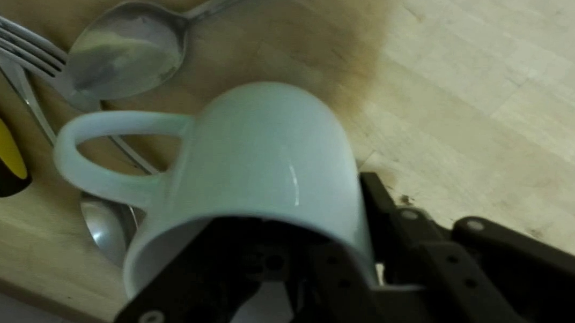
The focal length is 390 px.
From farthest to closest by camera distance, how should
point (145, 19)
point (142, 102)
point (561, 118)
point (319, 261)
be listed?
point (142, 102) → point (561, 118) → point (145, 19) → point (319, 261)

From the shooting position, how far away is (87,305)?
1.199ft

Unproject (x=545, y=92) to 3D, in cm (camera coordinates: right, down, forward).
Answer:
(12.0, -3.2, 18.7)

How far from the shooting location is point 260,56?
194 millimetres

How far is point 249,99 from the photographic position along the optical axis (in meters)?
0.148

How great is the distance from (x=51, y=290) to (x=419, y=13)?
38.0 centimetres

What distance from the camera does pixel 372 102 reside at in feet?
0.660

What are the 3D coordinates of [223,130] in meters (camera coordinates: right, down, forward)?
(-0.022, -0.011, 0.135)

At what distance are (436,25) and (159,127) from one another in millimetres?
127

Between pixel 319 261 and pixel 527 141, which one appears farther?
pixel 527 141

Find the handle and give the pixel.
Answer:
(117, 122)

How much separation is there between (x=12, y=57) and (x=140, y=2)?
0.085m

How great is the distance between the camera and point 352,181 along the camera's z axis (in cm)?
14.2

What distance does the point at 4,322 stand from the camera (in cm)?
37.4

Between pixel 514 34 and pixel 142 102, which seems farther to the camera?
pixel 142 102

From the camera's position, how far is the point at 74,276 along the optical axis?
337 millimetres

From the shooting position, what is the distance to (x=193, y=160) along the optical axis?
0.423 ft

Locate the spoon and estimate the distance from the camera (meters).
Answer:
[131, 52], 0.174 meters

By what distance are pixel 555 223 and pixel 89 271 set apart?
0.342 metres
